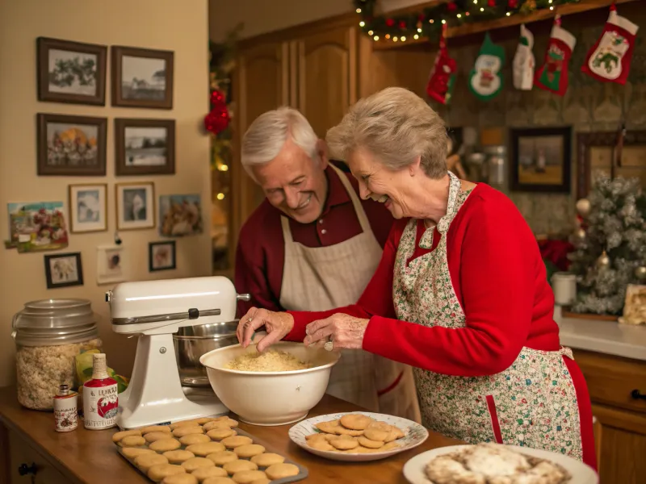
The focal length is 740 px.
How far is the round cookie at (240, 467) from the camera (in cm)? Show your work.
Edges: (224, 469), (253, 463)
Physical size ≈ 5.6 cm
Apparent size = √((253 − 224)² + (469 − 463)²) = 30 px
Distance from the camera = focal length × physical size ÷ apparent size = 740 × 5.6 ÷ 30 = 138.1 cm
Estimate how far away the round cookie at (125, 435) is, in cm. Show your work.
Edges: (112, 439), (142, 436)
Physical size ≈ 6.6 cm
Apparent size = √((142 − 112)² + (439 − 436)²) = 30 px
Distance from the camera = focal length × physical size ÷ apparent size = 740 × 6.6 ÷ 30 = 162.8 cm
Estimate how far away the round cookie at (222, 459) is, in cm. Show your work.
Edges: (206, 456), (238, 458)
Physical size ≈ 6.3 cm
Apparent size = √((238 − 206)² + (458 − 456)²) = 32 px
Distance from the camera = focal length × physical size ÷ apparent size = 740 × 6.3 ÷ 32 = 145.7 cm
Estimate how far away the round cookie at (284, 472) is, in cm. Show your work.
Edges: (265, 473), (298, 467)
Physical size ≈ 6.2 cm
Apparent size = √((298 − 265)² + (473 − 467)²) = 34 px
Distance from the camera = focal length × physical size ÷ apparent size = 740 × 6.2 ÷ 34 = 134.9 cm
